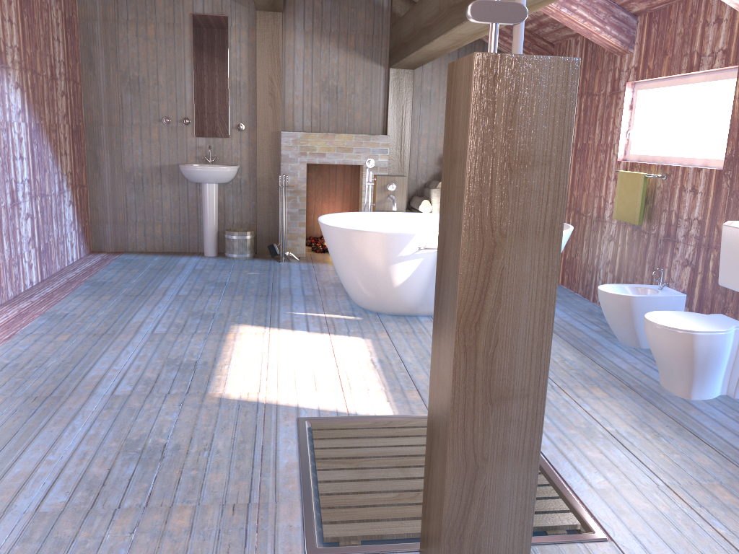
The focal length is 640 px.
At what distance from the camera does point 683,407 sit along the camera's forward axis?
324 cm

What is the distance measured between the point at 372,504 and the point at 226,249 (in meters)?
4.71

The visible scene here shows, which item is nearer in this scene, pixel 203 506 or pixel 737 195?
pixel 203 506

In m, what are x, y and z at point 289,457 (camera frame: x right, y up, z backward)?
(-0.32, -0.73, -2.59)

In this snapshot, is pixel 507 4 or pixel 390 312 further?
pixel 390 312

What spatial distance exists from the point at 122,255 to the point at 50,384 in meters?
3.52

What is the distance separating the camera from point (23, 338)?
3903mm

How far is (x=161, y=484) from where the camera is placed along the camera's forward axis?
7.74ft

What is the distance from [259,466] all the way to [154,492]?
15.7 inches

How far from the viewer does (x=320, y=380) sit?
3413mm

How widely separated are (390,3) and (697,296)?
4.34m

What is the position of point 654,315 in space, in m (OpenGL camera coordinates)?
(1.53, -0.21, -3.44)

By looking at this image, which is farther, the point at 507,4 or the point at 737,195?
the point at 737,195

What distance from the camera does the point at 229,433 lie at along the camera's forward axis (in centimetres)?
278

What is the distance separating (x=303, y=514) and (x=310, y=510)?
3 centimetres

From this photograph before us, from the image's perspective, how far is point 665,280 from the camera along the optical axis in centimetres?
430

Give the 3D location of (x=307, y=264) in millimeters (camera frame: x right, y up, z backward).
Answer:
(-629, 127, -6445)

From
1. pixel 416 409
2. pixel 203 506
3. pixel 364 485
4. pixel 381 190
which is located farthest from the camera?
pixel 381 190

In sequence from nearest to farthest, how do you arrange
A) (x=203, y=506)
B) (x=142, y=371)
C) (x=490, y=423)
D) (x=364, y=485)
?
(x=490, y=423) < (x=203, y=506) < (x=364, y=485) < (x=142, y=371)

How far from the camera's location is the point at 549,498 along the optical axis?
7.73ft

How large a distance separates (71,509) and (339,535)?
0.93 metres

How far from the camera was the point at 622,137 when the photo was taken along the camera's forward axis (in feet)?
16.1

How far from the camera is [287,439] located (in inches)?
108
